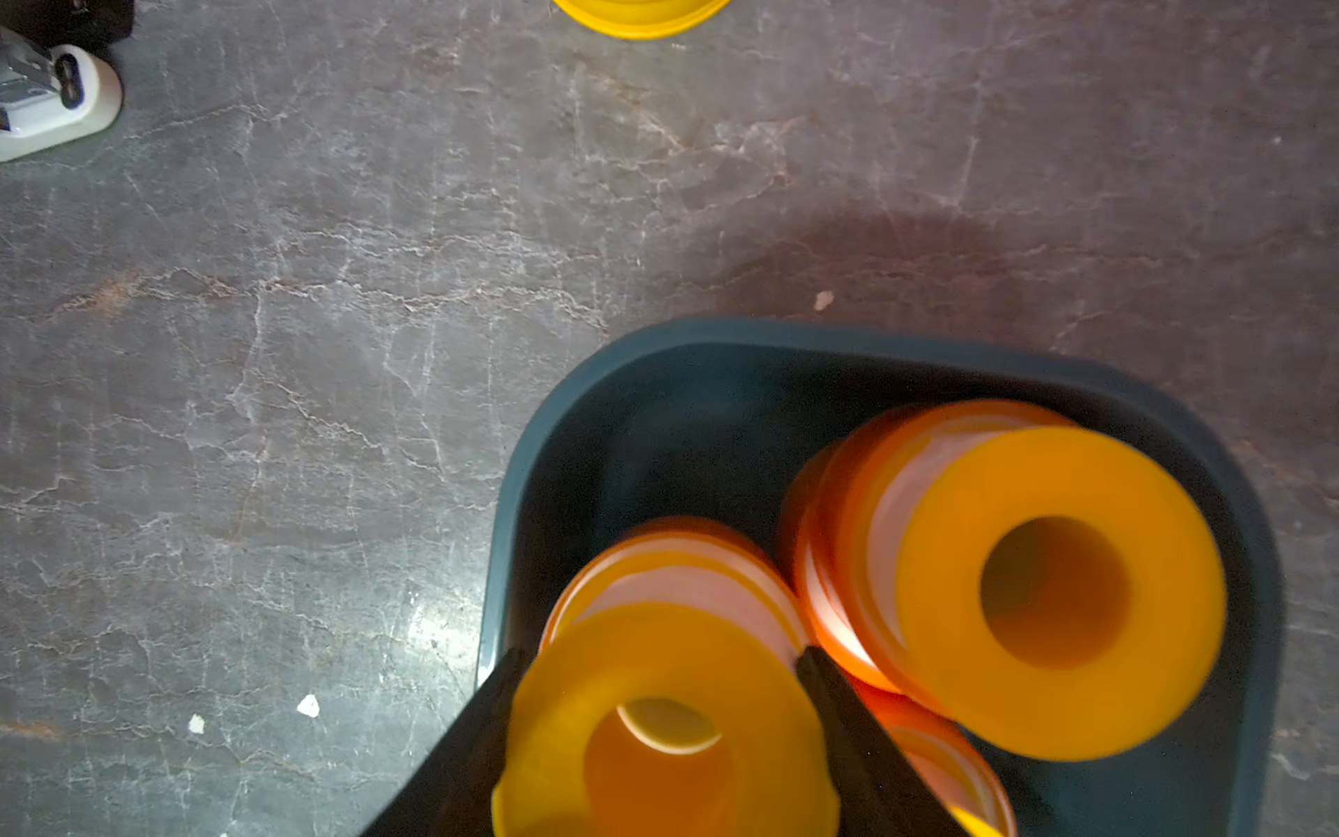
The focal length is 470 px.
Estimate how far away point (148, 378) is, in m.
0.18
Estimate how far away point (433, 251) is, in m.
0.17
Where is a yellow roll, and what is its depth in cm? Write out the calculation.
Position in the image: (583, 780)
Edges: (510, 720), (818, 720)
Apparent span = 818 - 510 = 308 px
True span ≈ 5.2 cm
Depth = focal length * true span / apparent span = 470 * 5.2 / 308 = 7.9 cm
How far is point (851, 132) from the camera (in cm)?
16.2
